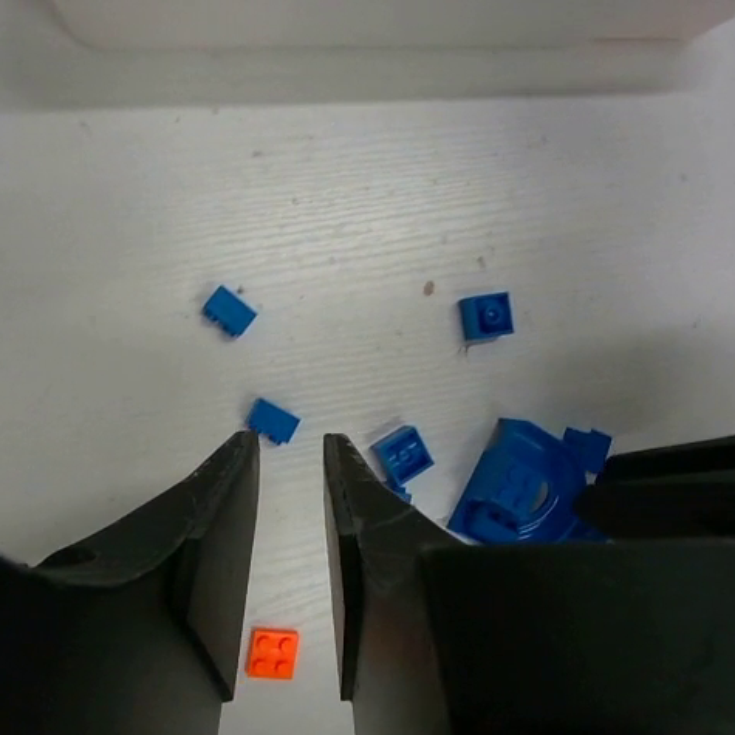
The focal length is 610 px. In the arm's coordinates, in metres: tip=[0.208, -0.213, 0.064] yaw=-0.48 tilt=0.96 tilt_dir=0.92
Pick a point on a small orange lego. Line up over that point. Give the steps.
Small orange lego: at (273, 656)
Spot straight below the gripper: (264, 436)
Error right in the picture ≈ 0.005 m
Error up in the picture ≈ -0.076 m
Picture right, in the arm's axes = (cos(yaw), sin(yaw)) = (cos(-0.48), sin(-0.48)) = (0.887, -0.462)
Picture up, in the arm's axes = (-sin(yaw), cos(yaw)) = (0.462, 0.887)
Move = error right × picture right + error up × picture up = 0.005 × (0.887, -0.462) + (-0.076) × (0.462, 0.887) = (-0.031, -0.070) m
Goal = tip + move = (0.208, -0.213) + (-0.031, -0.070) = (0.177, -0.283) m
Distance to move = √((-0.031)² + (-0.070)²) = 0.077 m
Lined up before moving (within 0.02 m)? 0.077 ≥ 0.02, so no
